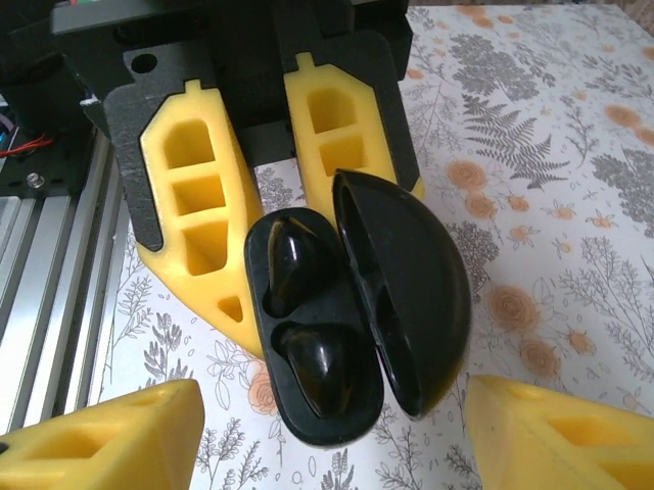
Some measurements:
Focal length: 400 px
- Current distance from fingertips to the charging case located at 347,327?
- Approximately 2.8 cm
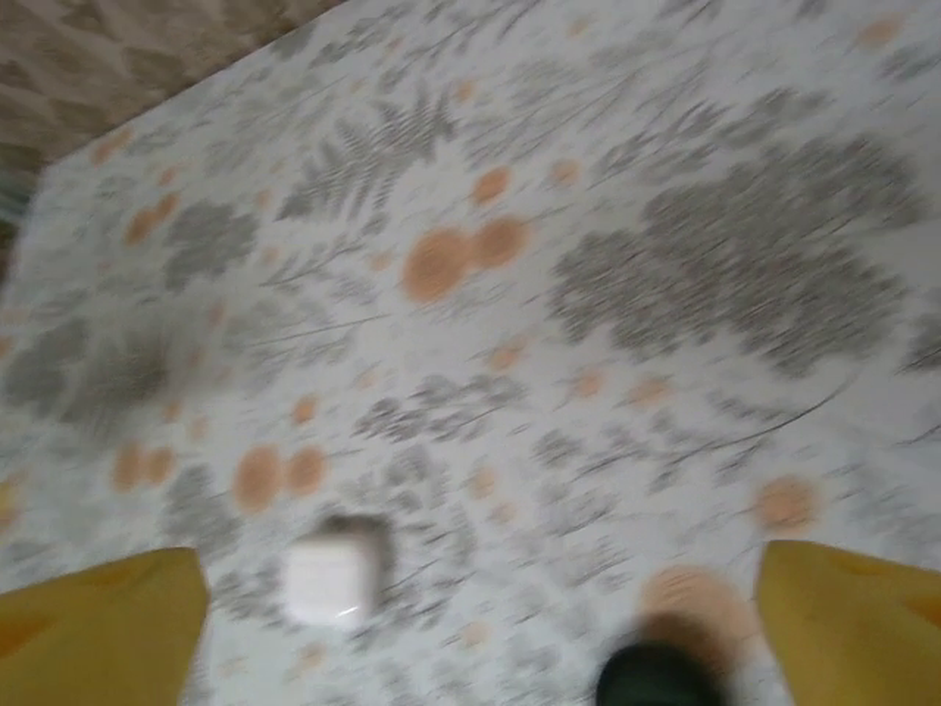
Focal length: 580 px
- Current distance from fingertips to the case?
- Approximately 21.1 cm
